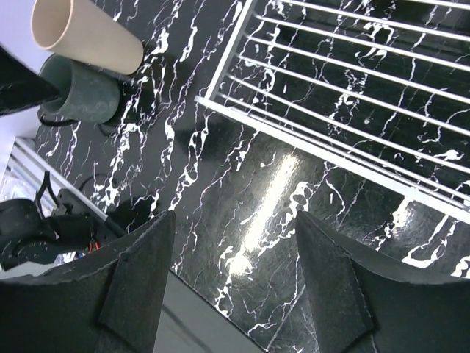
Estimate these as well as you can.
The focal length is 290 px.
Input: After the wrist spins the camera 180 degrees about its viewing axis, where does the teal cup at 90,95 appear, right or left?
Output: Right
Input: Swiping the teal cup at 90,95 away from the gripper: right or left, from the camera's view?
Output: Left
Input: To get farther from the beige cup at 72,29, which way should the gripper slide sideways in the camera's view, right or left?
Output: Right
